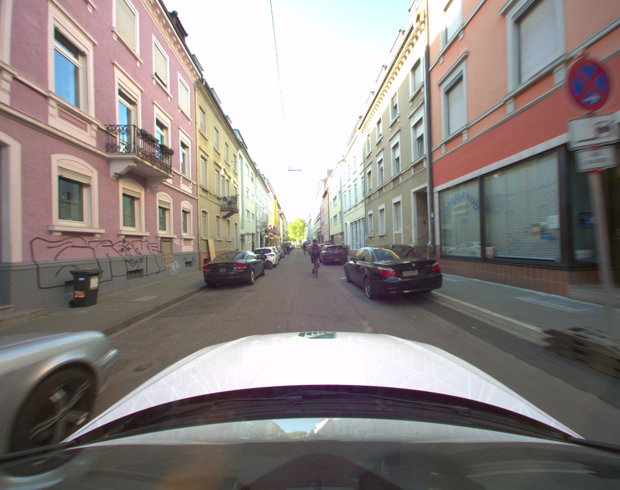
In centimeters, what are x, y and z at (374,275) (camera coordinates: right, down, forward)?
(158, 85, 614)

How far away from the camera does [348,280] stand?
9.34 meters

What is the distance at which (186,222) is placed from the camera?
13200 millimetres

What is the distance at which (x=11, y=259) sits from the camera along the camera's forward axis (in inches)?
194

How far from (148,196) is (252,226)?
21817mm

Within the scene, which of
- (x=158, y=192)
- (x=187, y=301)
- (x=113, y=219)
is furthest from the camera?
(x=158, y=192)

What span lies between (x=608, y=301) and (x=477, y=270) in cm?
327

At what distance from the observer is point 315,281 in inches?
374

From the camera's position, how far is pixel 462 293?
20.0ft

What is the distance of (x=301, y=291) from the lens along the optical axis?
753 cm

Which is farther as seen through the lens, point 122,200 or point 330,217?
point 330,217

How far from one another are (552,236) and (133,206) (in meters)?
13.2

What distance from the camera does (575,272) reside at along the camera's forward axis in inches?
203

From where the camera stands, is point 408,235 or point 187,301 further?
point 408,235

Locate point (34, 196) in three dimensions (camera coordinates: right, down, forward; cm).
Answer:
(-640, -106, 529)

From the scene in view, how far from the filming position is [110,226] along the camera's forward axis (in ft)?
24.5

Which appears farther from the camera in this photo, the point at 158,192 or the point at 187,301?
the point at 158,192

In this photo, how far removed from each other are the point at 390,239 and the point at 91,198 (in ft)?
45.7

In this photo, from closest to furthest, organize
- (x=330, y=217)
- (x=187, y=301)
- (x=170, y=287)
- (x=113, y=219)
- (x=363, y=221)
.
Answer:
(x=187, y=301)
(x=113, y=219)
(x=170, y=287)
(x=363, y=221)
(x=330, y=217)

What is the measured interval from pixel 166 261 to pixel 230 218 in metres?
10.8

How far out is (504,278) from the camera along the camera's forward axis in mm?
6717

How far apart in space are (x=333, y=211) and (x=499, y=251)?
3017 cm

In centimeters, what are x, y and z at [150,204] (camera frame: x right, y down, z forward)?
(-673, -159, 956)
